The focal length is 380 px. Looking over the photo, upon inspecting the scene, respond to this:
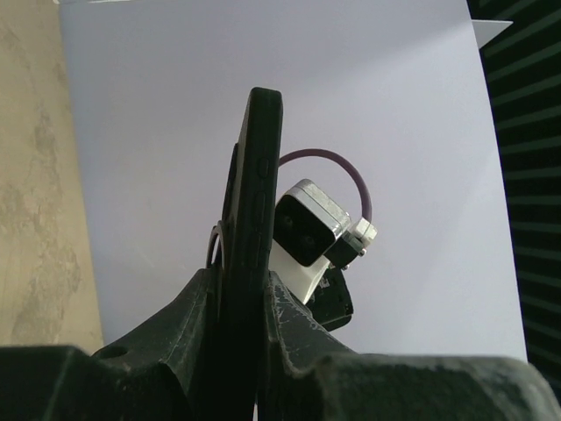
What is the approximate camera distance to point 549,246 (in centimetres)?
221.7

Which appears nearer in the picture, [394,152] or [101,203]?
[101,203]

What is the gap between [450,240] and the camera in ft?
2.835

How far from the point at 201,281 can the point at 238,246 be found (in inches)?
1.08

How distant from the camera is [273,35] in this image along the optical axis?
81.2 cm

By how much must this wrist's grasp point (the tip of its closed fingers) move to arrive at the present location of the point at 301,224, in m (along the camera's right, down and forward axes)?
(0.028, -0.018, 0.084)

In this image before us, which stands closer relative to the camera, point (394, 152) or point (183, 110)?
point (183, 110)

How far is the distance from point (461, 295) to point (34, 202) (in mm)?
855

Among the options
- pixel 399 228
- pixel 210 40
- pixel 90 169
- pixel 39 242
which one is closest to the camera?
pixel 39 242

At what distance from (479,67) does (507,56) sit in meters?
1.730

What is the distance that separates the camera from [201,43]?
0.786m

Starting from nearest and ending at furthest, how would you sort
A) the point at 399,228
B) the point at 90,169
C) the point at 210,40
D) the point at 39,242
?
the point at 39,242, the point at 90,169, the point at 210,40, the point at 399,228

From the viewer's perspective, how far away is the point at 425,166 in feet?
2.816

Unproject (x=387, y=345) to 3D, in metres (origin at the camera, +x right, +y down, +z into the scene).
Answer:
(0.233, 0.296, 0.837)

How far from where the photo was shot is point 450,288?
0.862m

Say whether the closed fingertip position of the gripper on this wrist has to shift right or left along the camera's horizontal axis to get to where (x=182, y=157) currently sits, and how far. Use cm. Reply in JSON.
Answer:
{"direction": "left", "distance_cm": 18.7}

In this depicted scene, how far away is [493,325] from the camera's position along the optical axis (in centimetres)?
87.7

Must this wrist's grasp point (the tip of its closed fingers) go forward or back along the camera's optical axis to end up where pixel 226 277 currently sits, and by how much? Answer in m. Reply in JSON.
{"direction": "back", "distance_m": 0.041}

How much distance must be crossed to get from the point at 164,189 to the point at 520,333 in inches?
34.07

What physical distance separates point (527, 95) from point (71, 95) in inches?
92.72

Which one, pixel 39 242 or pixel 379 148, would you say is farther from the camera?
pixel 379 148

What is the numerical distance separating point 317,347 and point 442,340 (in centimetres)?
89.9

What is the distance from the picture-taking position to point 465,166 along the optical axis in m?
0.874

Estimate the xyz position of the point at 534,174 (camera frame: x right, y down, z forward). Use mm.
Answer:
(1455, -208, 2227)

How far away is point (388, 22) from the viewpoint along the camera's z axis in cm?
85.5

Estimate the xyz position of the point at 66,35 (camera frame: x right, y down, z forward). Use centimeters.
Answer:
(-43.3, -35.3, 73.5)

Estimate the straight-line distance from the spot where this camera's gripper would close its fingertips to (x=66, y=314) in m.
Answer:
0.518
